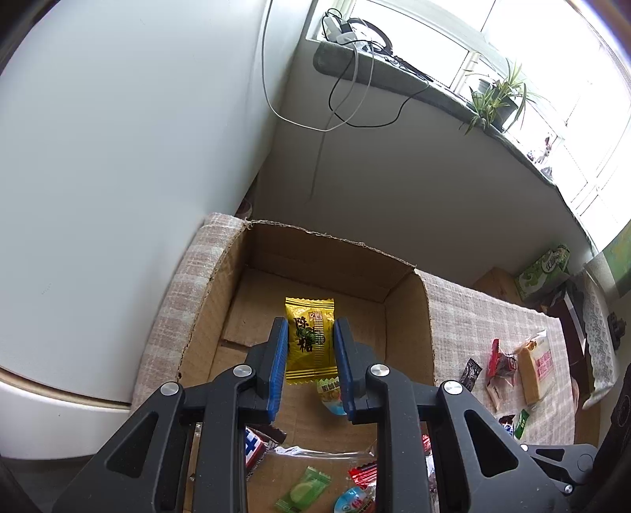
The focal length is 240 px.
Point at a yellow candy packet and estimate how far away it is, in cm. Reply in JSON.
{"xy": [310, 317], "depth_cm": 12.2}
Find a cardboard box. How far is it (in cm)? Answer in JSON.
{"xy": [270, 262], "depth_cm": 22.6}
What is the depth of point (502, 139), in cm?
42.0
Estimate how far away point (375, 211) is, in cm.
67.5
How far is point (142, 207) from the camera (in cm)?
13.9
